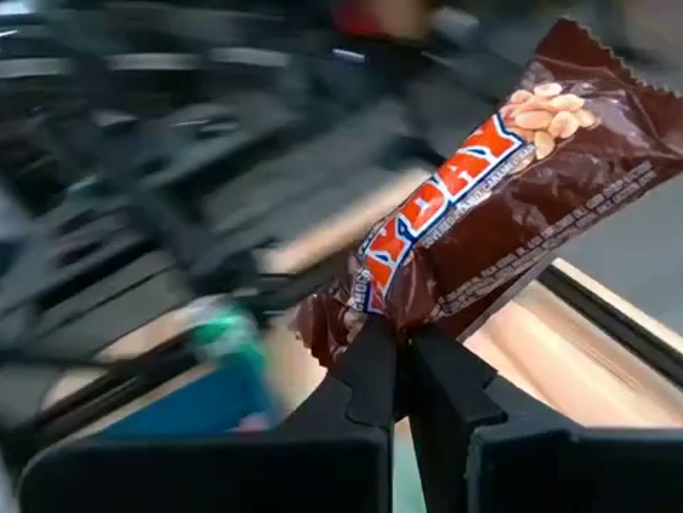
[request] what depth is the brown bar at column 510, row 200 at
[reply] Roughly 9.3 cm
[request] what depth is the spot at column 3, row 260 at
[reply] Roughly 291.8 cm
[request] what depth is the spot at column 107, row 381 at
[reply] Roughly 72.4 cm
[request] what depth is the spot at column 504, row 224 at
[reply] Roughly 9.4 cm
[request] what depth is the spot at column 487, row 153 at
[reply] Roughly 9.8 cm
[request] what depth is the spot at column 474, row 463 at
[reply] Roughly 5.5 cm
